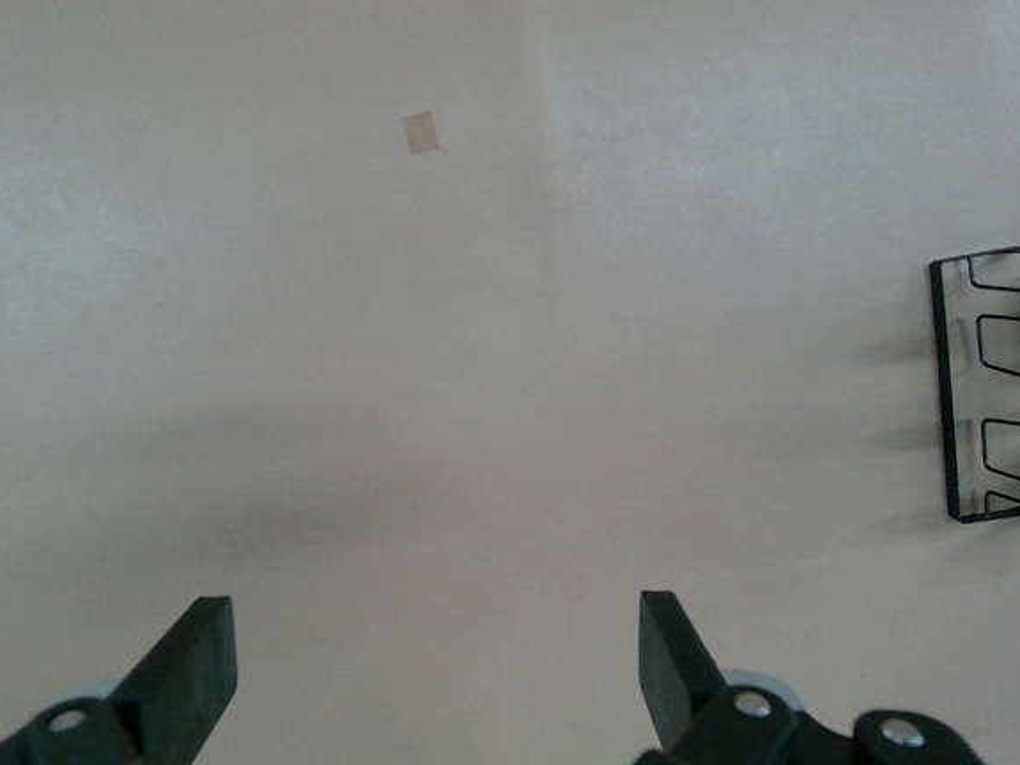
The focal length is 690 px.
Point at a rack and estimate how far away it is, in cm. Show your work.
Location: (987, 294)
Endpoints: (987, 252), (987, 519)
Size in pixels = 519 - 252 = 267 px
Physical size: about 22.9 cm
Distance from the camera = focal length * physical size / size in pixels = 690 * 22.9 / 267 = 59.2 cm
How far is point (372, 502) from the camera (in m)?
0.58
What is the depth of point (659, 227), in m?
0.56
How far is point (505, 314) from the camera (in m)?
0.56
